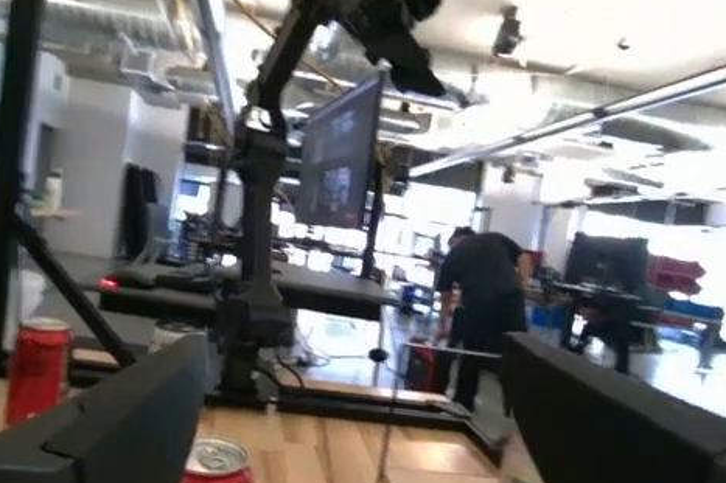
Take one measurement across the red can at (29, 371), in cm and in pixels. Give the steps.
Real span ≈ 5.9 cm
Opposite edges: (10, 369), (65, 376)
Apparent span = √((65 − 10)² + (376 − 369)²) = 55 px
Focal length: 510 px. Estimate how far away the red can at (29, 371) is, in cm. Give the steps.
Depth = focal length × real span / apparent span = 510 × 5.9 / 55 = 54.7 cm
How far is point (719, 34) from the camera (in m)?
3.34
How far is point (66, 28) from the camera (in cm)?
438.1
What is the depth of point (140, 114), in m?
4.97
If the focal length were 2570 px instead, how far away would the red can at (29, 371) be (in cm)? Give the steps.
Depth = focal length × real span / apparent span = 2570 × 5.9 / 55 = 275.7 cm
